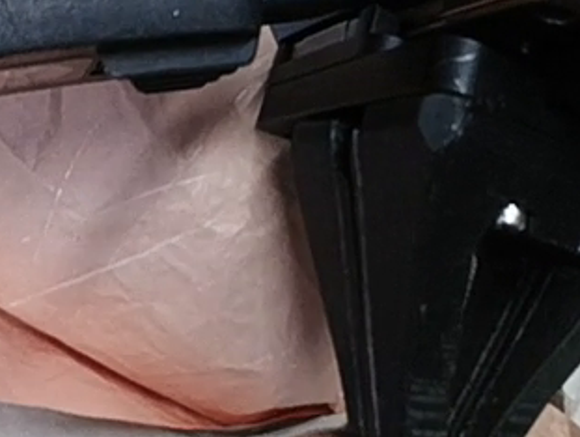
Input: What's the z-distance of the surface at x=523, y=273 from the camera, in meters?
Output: Around 0.120 m
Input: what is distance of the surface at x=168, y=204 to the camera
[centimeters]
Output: Around 12.9 cm
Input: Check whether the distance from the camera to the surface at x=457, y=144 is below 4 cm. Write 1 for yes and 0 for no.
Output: 0
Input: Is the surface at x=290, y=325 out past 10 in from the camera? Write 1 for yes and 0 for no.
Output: 0
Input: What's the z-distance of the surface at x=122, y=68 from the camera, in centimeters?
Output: Around 7.6 cm
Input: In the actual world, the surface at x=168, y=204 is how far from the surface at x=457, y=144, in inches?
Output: Around 2.5 in
